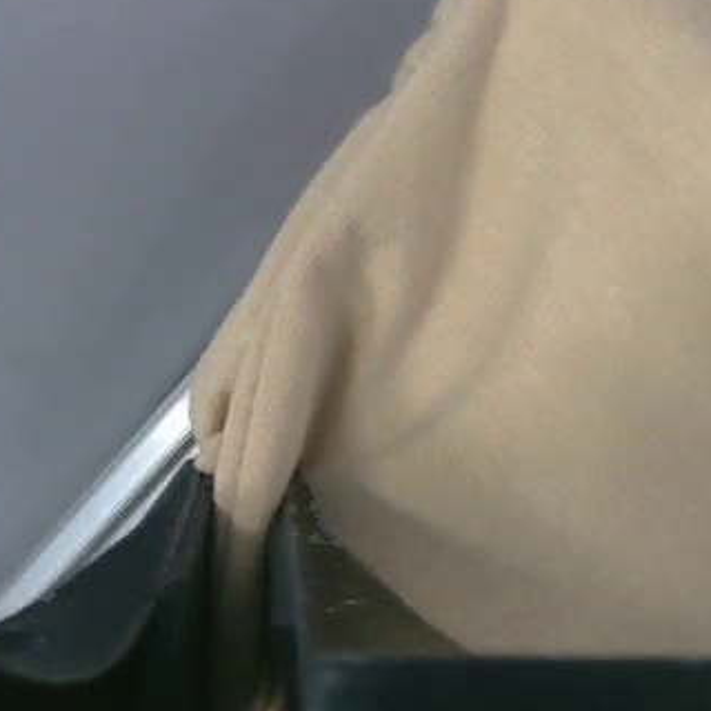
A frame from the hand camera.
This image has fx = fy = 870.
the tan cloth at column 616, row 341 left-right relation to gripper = right
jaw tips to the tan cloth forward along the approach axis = 0.019 m
